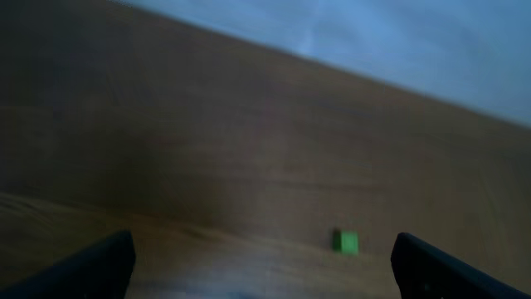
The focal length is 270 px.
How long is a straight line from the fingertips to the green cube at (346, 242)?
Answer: Roughly 14.2 in
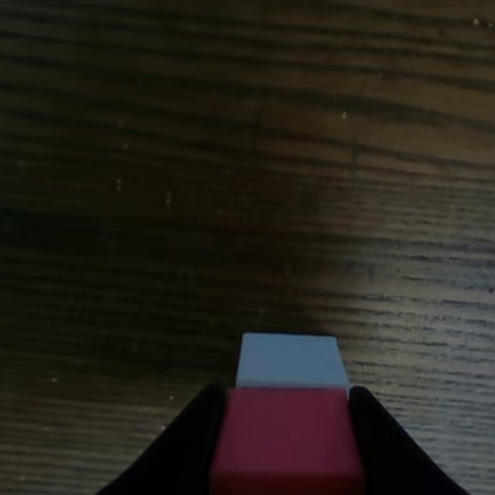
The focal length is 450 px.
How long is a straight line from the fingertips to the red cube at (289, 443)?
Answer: Roughly 0.8 in
